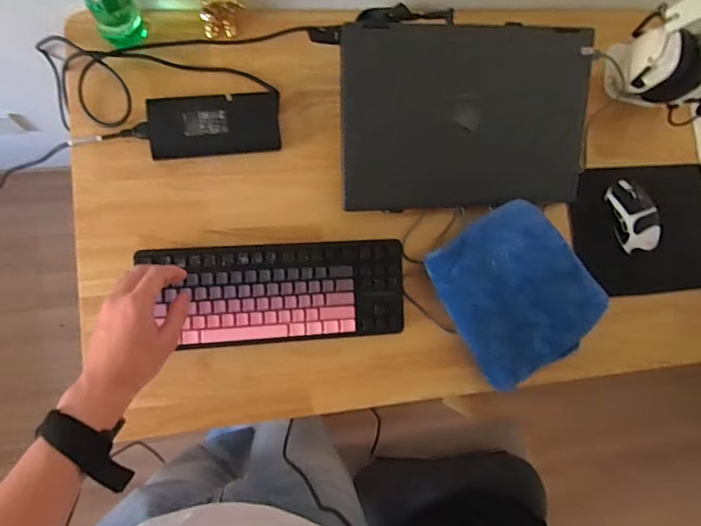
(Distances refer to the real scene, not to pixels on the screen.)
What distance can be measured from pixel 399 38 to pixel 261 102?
207 mm

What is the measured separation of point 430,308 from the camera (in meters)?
0.69

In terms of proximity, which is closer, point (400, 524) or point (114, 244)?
point (114, 244)

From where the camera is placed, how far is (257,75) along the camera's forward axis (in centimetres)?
68.4

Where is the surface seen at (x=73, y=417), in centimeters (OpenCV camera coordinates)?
(-23.5, 13.1, 37.7)

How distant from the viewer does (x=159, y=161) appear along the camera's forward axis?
633mm

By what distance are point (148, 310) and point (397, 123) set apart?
17.58 inches

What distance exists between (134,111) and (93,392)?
411mm

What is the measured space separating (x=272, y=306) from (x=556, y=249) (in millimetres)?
413

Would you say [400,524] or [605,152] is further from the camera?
[400,524]

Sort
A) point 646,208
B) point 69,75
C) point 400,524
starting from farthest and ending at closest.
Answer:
point 400,524
point 646,208
point 69,75

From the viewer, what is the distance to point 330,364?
25.74 inches

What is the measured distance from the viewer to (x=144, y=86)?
638 millimetres

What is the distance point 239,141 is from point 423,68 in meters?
0.28

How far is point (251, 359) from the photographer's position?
63.1cm

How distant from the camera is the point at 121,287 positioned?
429 millimetres

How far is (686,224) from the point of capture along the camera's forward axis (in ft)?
2.82

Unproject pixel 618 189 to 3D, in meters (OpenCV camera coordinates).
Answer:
(0.417, -0.116, 0.772)

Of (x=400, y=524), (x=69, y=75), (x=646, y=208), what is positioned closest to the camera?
(x=69, y=75)

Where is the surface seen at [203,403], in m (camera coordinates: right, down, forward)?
(-0.201, 0.190, 0.618)

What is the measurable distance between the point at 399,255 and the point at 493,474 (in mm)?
538

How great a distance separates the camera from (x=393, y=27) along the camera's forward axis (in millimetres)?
630
